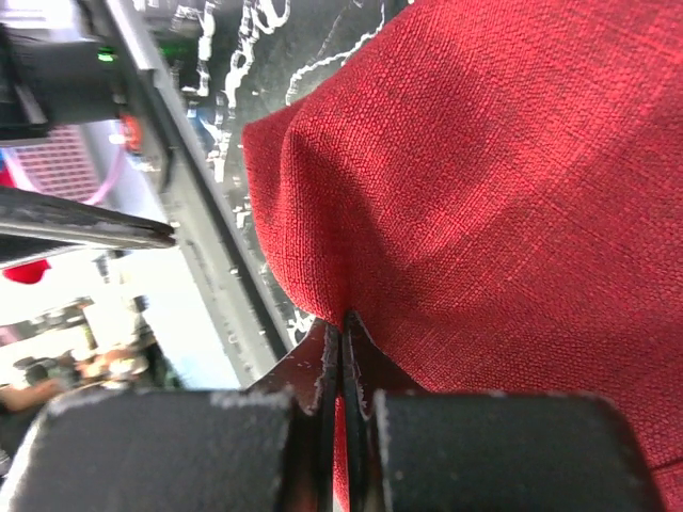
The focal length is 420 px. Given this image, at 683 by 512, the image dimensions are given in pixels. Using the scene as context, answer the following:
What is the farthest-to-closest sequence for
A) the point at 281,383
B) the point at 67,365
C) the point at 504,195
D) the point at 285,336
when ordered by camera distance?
1. the point at 67,365
2. the point at 285,336
3. the point at 504,195
4. the point at 281,383

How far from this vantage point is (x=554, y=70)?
0.09 metres

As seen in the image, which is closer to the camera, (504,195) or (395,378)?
(395,378)

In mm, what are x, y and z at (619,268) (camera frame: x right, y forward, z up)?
(63, 95, -2)

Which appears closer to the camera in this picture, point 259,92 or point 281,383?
point 281,383

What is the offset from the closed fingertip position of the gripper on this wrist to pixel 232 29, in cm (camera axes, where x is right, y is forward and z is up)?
(-5.2, 4.8, 13.0)

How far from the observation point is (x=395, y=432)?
0.105ft

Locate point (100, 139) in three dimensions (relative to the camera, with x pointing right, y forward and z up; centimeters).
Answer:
(-35.2, 59.5, 17.5)

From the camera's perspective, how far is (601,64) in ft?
0.27

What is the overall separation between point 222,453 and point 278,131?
108mm

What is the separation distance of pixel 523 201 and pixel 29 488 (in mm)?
104

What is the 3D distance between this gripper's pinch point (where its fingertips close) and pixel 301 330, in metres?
0.10

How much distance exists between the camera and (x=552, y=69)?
8.9 cm

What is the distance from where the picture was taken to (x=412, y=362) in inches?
5.44

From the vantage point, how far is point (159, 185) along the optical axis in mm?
371

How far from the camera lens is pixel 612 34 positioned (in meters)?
0.08

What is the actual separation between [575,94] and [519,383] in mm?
79

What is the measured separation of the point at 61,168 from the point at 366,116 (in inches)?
26.07

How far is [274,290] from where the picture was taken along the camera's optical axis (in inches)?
10.26

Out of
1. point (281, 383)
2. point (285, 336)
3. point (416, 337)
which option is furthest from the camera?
point (285, 336)

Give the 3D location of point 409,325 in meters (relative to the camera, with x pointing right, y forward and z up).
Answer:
(0.020, 0.134, -0.021)

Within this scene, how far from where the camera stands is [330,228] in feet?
0.40

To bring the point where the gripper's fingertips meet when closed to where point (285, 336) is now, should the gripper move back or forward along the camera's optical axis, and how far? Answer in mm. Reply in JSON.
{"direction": "forward", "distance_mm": 130}

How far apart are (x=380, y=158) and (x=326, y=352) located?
5.4 cm

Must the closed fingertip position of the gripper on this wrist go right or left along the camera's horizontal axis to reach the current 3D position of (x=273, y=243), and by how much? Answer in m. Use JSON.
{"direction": "left", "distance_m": 0.019}

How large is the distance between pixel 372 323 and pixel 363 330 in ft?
0.07

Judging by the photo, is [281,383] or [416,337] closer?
[281,383]
